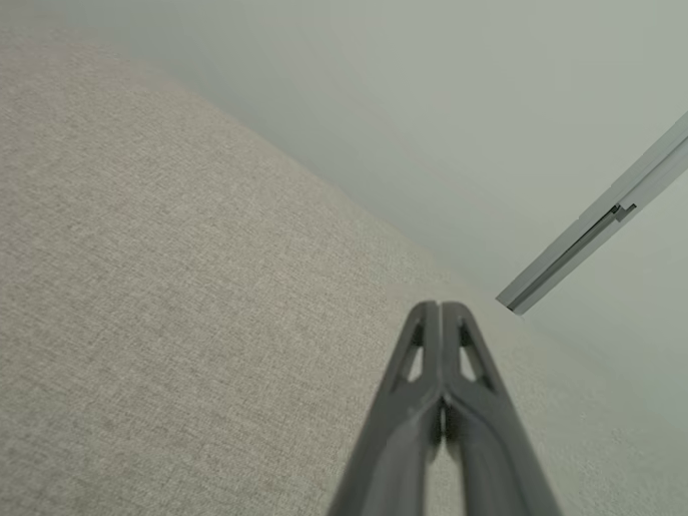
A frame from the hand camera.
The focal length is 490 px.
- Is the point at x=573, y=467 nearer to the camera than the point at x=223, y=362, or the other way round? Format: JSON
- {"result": "point at x=223, y=362"}
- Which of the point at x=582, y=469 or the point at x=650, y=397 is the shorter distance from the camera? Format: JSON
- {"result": "point at x=582, y=469"}
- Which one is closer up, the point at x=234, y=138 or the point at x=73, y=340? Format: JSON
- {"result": "point at x=73, y=340"}
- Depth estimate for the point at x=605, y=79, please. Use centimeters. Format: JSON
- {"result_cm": 58.9}
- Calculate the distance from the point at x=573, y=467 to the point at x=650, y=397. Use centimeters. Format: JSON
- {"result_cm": 67.9}
